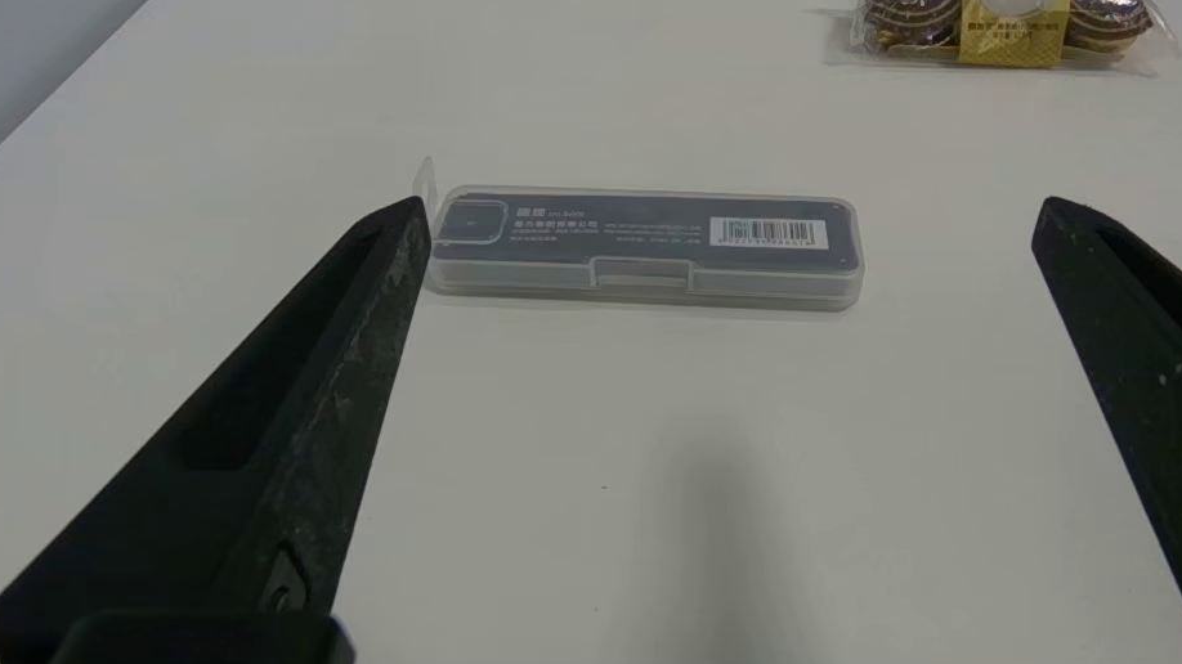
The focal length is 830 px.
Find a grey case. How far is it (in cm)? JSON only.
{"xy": [645, 245], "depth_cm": 29.2}
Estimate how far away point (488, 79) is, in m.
0.39
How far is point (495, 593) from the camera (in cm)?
22.2
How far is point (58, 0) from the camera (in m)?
0.43
